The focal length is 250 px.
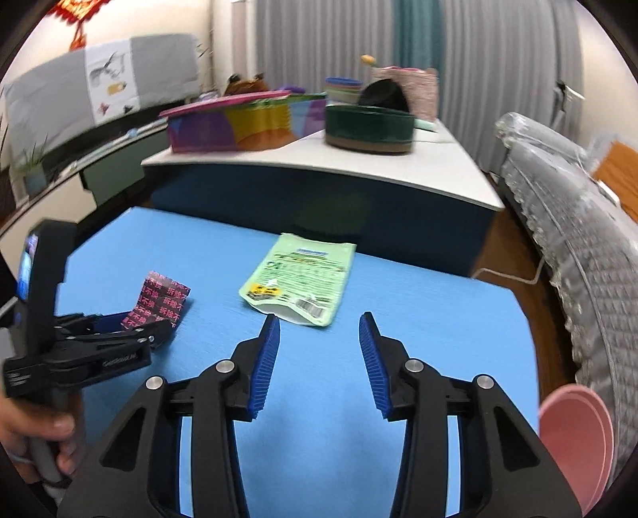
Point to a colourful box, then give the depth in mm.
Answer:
(239,125), 290 mm

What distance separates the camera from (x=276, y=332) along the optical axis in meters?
0.11

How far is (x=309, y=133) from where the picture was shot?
0.39 m

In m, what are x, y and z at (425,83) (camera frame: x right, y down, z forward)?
(0.320, -0.537, 0.540)

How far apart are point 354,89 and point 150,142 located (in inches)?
44.28

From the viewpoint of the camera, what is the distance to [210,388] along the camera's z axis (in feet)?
0.21

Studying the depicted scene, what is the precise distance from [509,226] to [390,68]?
0.95 m

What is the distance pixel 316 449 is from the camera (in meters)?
0.13

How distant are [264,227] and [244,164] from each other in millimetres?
92

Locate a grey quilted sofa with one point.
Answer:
(577, 247)

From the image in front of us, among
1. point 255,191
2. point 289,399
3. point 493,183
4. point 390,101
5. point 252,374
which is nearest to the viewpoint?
point 252,374

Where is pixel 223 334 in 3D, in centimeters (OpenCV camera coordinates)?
(-8.8, 6.8, 20.7)

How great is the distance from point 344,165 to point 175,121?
0.31 metres

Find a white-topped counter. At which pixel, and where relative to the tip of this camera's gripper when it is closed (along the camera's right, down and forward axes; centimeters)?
[439, 159], offset (17.7, -18.7, 18.0)

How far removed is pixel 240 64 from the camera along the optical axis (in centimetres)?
136.0

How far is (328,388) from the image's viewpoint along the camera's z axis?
17.1 cm

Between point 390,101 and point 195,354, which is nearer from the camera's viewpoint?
point 195,354

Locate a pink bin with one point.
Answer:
[577, 438]

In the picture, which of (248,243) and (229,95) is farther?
(229,95)

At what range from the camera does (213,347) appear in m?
0.20

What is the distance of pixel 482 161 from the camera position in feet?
5.17

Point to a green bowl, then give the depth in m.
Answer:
(369, 128), 0.280 m
